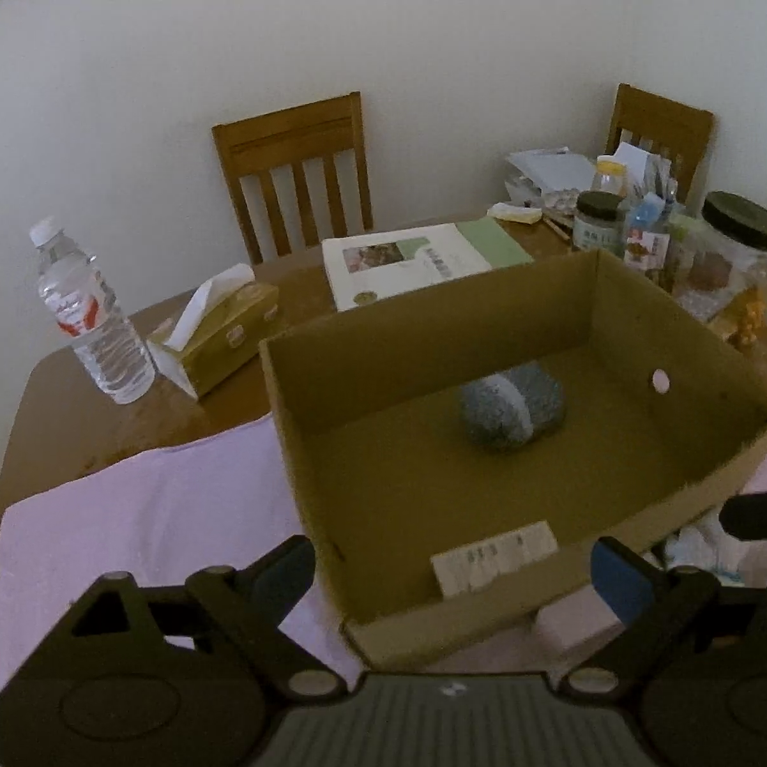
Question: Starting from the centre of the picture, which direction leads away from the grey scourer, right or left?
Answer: Left.

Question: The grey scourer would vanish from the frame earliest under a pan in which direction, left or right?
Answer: Left.

